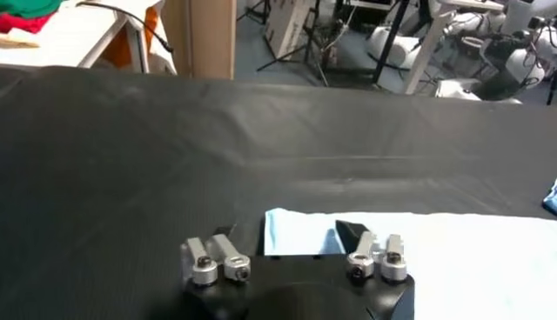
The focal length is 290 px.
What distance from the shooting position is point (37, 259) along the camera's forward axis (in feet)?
0.616

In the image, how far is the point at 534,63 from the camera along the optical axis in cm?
159.9

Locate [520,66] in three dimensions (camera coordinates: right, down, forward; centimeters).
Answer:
(138.2, -54.4, 162.3)

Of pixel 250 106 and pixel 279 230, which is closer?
pixel 279 230

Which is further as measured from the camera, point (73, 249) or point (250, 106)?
point (250, 106)

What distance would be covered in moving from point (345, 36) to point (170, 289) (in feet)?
11.762

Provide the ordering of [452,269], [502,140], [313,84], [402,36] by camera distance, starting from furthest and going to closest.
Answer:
[402,36], [313,84], [502,140], [452,269]

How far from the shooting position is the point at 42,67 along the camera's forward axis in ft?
1.154

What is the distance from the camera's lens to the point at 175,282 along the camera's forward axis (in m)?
0.191

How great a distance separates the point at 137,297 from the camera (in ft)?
0.592

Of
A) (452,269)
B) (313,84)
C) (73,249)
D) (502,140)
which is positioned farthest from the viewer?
(313,84)

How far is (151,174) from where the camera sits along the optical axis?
0.255 m

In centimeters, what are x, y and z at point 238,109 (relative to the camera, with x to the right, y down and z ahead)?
(-5.0, -6.3, 34.8)

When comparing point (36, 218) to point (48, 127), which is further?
point (48, 127)

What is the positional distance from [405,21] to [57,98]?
3271 millimetres

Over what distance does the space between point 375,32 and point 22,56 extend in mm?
3043

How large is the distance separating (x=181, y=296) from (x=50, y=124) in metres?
0.227

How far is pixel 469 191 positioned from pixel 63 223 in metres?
0.375

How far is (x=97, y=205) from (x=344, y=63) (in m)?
2.767

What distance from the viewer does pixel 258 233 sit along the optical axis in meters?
0.245

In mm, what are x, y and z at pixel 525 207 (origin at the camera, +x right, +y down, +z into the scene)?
(259, 48, 298)

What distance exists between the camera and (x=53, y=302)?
17.2 cm

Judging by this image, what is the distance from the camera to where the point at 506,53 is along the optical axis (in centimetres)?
164.7
